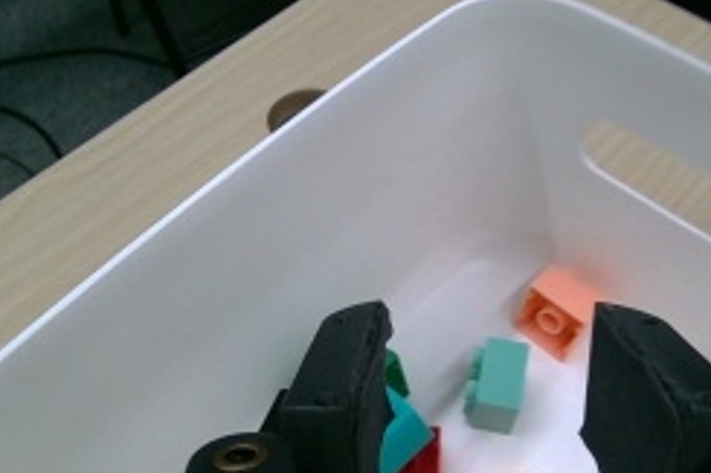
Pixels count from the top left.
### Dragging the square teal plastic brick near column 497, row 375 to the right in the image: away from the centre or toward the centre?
Away from the centre

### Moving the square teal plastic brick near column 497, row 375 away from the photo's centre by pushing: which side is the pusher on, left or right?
Left

